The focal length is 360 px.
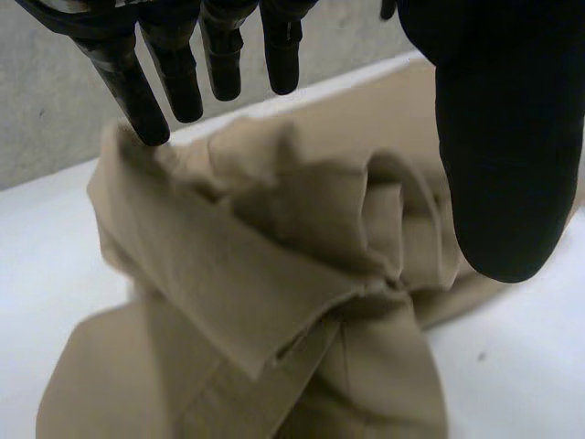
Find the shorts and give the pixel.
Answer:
(274, 273)

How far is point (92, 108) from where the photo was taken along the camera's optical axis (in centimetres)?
63.8

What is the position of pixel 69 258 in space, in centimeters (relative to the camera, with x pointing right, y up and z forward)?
(-22.3, -3.6, 35.5)

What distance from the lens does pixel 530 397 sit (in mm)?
230

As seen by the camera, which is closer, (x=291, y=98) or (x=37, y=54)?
(x=37, y=54)

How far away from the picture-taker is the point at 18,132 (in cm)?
60.4

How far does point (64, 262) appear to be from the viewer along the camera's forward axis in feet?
1.151

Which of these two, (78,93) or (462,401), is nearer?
(462,401)

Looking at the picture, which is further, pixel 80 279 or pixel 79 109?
pixel 79 109

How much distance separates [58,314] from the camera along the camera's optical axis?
0.923 ft

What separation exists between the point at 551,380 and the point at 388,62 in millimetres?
783

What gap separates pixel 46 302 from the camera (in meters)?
0.297

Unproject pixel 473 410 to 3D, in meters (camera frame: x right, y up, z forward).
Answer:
(0.114, -0.119, 0.225)

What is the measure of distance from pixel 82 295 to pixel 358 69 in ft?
2.493

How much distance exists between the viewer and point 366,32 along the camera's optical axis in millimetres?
818

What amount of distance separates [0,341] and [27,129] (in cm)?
48.4

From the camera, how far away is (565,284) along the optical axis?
0.293 m

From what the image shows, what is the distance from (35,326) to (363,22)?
2.733 feet
